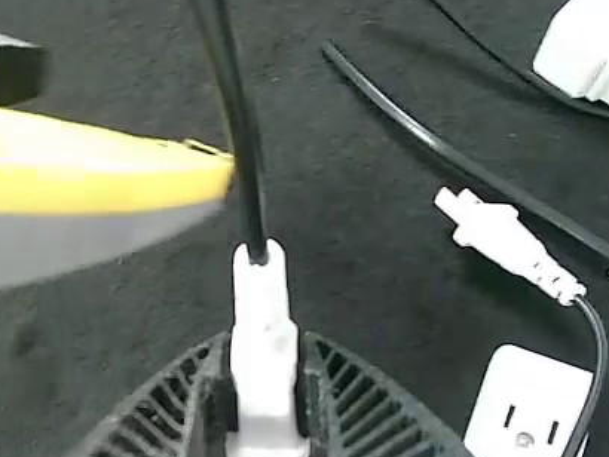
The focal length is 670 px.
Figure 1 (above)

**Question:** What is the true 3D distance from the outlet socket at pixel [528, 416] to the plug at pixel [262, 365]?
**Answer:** 9.9 cm.

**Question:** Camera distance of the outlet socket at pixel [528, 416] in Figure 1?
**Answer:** 18.3 cm.

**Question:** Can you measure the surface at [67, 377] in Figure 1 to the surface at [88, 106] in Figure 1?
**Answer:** 10.5 cm.

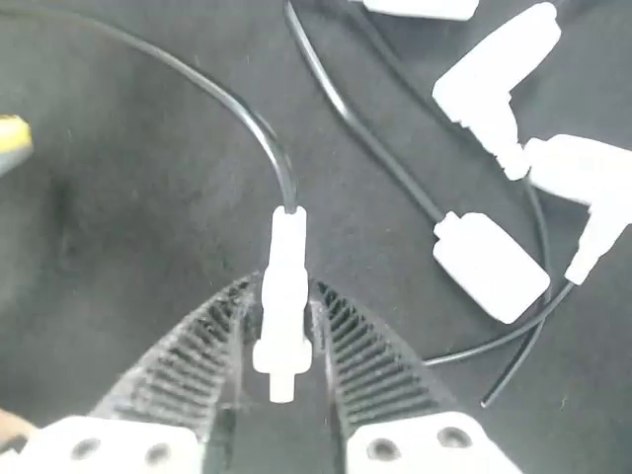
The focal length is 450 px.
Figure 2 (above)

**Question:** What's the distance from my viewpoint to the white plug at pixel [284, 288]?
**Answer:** 11.9 cm.

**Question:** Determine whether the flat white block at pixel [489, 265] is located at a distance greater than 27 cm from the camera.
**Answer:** No.

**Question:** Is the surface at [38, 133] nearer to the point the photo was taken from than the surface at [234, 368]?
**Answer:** No.

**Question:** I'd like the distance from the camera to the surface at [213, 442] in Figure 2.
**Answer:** 8.1 cm.

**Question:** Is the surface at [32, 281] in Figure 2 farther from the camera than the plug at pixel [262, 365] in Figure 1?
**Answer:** Yes.

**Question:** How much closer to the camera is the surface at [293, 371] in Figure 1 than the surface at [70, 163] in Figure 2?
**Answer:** 11.1 cm.

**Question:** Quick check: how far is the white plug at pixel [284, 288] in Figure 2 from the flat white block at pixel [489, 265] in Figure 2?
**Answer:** 12.5 cm.

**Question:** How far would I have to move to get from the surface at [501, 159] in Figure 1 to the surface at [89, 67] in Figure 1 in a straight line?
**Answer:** 16.1 cm.

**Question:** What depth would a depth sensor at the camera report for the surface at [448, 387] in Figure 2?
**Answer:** 23.4 cm.

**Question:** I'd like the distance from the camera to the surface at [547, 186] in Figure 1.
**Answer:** 22.2 cm.

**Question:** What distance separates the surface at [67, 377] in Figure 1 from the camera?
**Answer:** 22.6 cm.

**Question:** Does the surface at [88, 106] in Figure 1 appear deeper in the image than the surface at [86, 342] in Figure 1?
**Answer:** Yes.

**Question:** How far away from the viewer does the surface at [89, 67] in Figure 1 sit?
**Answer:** 27.1 cm.

